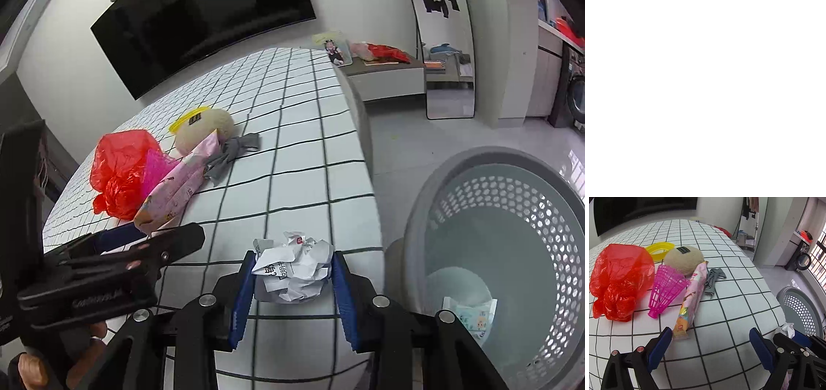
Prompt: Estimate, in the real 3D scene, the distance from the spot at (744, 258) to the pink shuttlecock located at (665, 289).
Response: Approximately 22.3 cm

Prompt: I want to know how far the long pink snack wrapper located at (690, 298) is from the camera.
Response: Approximately 11.7 cm

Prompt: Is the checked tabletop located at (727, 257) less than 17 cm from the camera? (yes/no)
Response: No

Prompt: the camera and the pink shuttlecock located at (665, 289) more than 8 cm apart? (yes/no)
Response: Yes

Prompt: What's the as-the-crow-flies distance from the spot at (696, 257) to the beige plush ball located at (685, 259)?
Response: Approximately 2.2 cm

